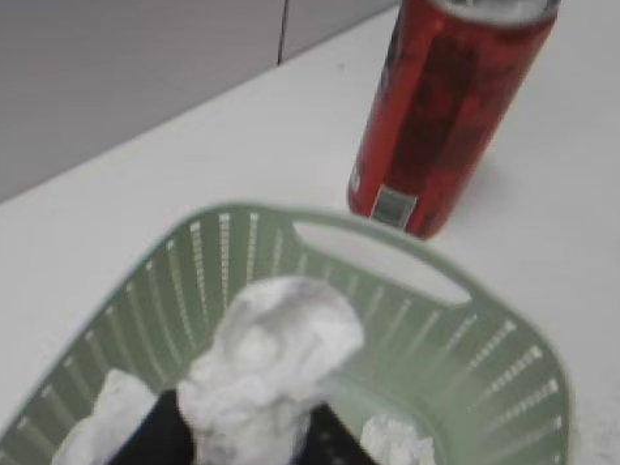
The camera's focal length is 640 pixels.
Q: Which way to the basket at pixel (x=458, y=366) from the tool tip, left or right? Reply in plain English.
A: Relative to my fingers, the basket is on my right.
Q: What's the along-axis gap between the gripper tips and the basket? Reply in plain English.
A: The basket lies ahead of the gripper tips, along the gripper axis, by 5.4 inches.
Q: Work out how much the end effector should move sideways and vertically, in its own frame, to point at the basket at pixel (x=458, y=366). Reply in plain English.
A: The sideways and vertical offset from the gripper's axis to the basket at pixel (x=458, y=366) is 3.7 inches right and 2.5 inches down.
